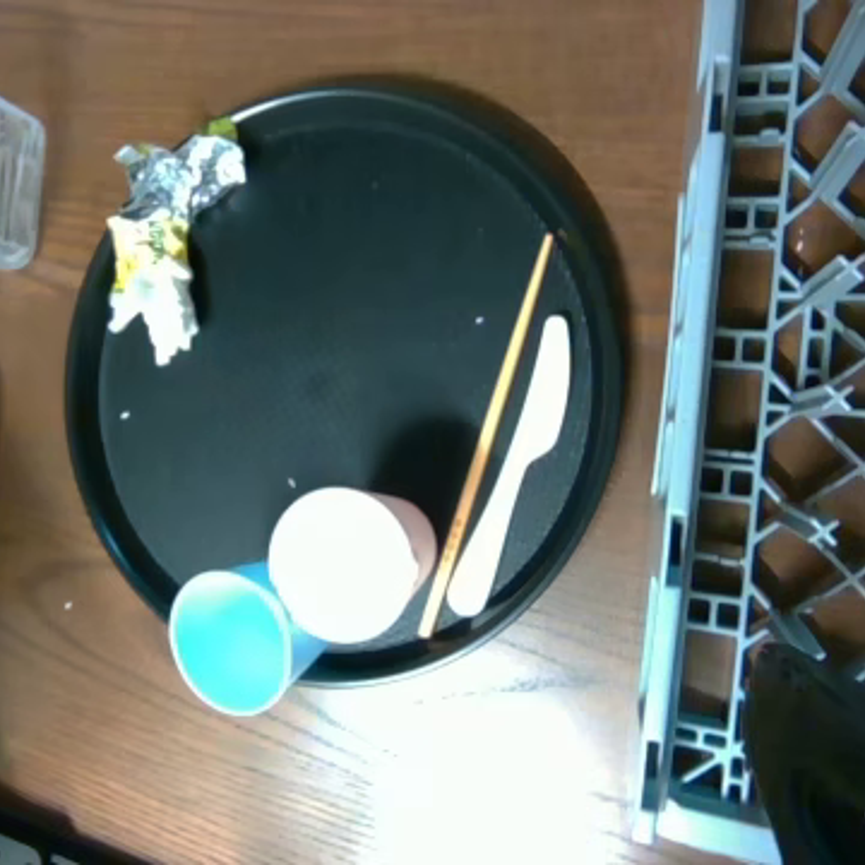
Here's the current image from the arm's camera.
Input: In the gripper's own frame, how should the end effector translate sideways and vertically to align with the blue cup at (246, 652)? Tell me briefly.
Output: Move the gripper 5.8 cm left and 21.6 cm down.
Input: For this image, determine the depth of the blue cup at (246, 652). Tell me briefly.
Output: I'd say 42.5 cm.
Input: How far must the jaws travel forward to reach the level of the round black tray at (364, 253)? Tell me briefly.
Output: Around 40.6 cm to go.
